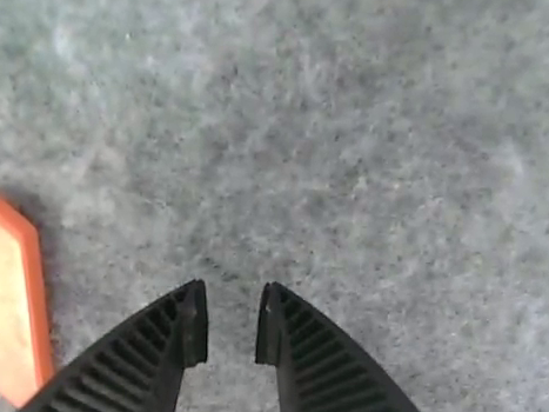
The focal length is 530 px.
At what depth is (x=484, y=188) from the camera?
0.126 metres

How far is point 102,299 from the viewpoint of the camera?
12.5cm

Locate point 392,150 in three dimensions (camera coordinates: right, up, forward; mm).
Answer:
(27, 13, 123)

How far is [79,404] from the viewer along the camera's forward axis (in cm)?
8.3

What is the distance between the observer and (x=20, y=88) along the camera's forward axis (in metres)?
0.114

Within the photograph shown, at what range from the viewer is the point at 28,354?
0.117 meters

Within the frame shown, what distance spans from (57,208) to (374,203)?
0.241ft

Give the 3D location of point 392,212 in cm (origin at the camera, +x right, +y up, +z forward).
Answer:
(2.8, -0.2, 12.6)

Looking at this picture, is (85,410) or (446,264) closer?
(85,410)

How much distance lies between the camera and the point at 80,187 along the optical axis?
0.391 ft

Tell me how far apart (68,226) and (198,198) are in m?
0.031

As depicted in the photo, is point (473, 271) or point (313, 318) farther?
point (473, 271)

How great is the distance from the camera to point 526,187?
0.127m

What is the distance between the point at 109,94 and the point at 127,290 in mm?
46

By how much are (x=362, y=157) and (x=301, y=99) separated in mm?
19

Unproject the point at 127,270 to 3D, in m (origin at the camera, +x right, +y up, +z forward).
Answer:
(-0.035, -0.015, 0.124)

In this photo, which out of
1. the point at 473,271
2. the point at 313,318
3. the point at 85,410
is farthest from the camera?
the point at 473,271

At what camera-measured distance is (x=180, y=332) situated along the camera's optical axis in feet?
0.343

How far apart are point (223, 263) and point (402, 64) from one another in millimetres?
60

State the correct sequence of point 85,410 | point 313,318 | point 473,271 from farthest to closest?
1. point 473,271
2. point 313,318
3. point 85,410

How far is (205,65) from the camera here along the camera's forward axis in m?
0.115

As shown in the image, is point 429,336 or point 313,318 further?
point 429,336

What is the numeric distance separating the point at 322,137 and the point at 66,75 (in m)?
0.058
